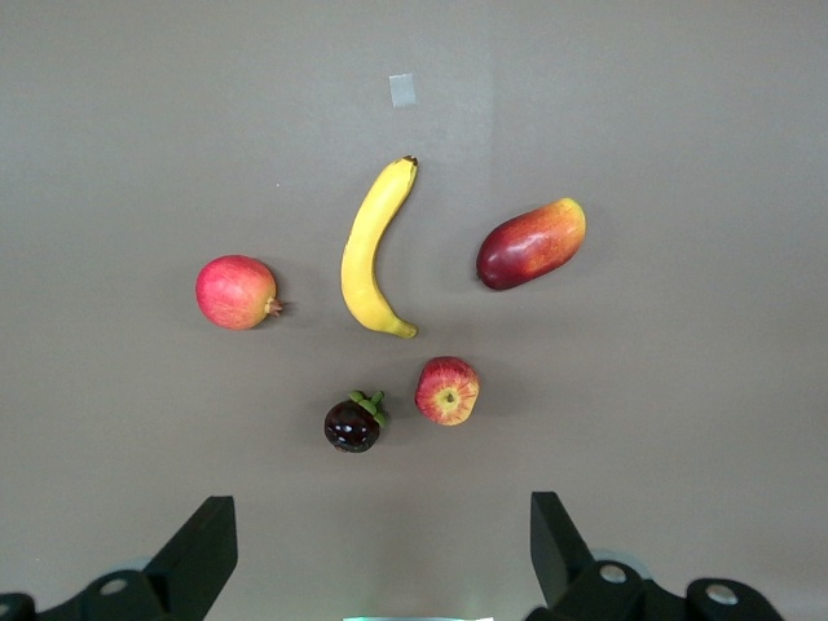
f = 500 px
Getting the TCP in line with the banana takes 4.4 centimeters left and 4.4 centimeters up.
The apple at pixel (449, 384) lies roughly 34.8 centimeters from the fingertips.
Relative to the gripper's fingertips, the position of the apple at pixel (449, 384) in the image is higher.
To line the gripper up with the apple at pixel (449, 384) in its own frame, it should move 4.2 centimeters right and 3.8 centimeters down.
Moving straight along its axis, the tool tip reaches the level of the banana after 36.2 centimeters.
